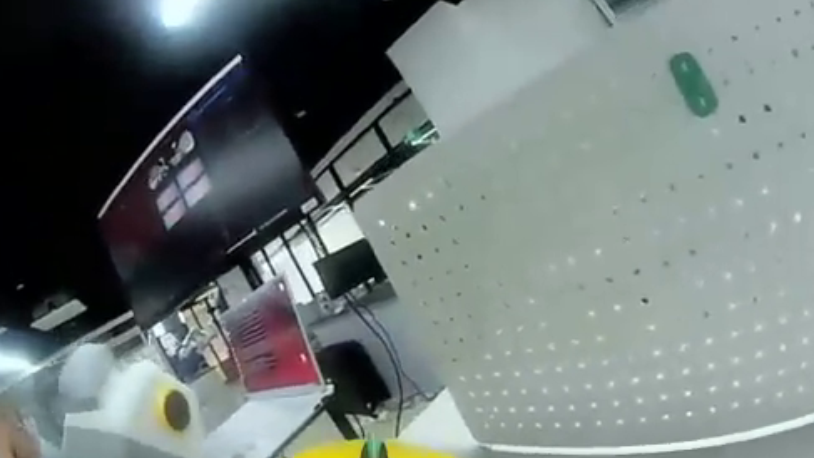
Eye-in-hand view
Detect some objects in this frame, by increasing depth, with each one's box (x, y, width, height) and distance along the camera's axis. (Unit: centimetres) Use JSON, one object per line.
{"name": "large black television", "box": [99, 57, 214, 269], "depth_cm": 60.7}
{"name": "black chair", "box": [316, 341, 75, 99], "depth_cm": 251.4}
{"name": "black computer monitor", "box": [314, 239, 72, 59], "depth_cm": 303.0}

